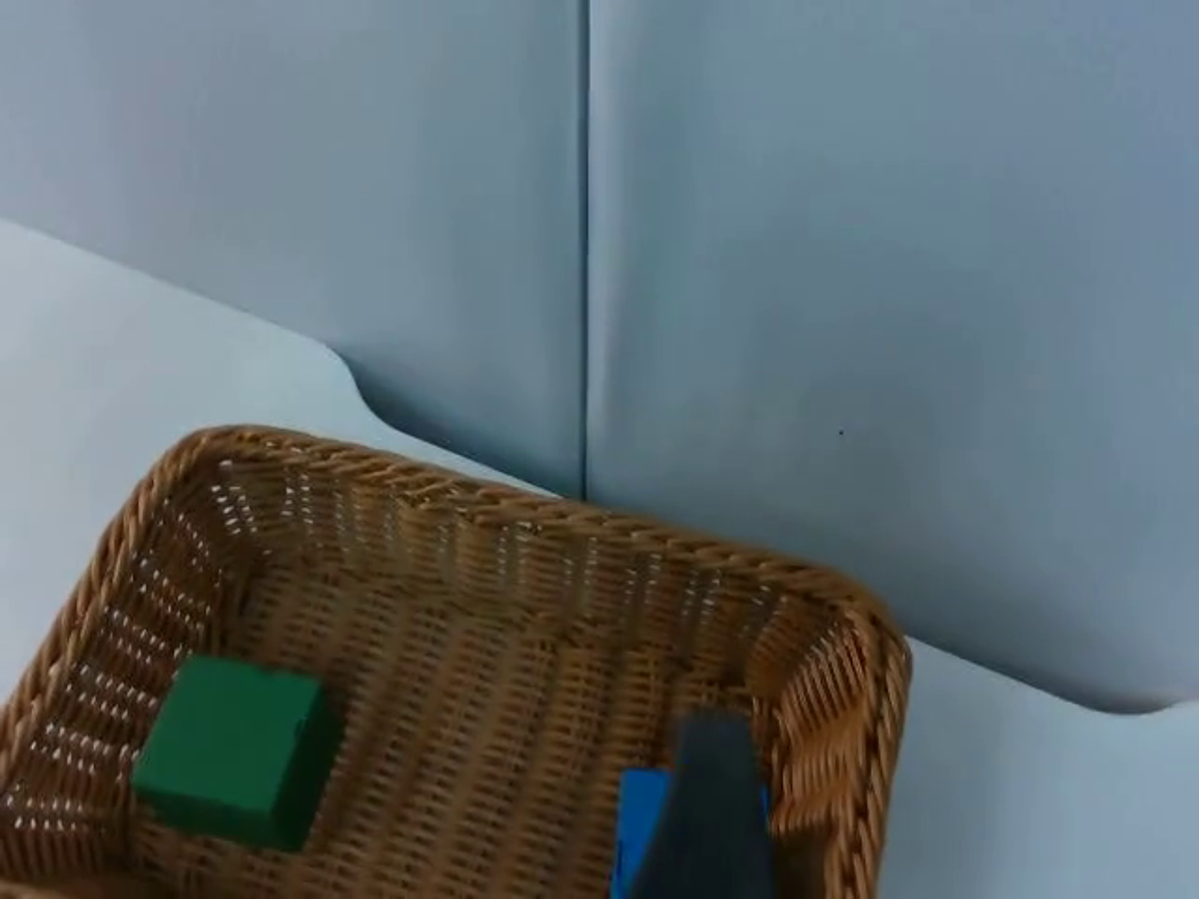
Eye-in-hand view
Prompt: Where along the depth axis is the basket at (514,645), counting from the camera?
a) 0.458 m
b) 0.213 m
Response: a)

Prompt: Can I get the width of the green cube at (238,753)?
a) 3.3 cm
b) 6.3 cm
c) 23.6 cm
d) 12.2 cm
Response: b)

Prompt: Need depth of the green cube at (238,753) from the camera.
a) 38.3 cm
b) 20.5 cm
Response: a)

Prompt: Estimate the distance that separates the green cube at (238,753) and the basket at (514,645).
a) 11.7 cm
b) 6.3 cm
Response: a)

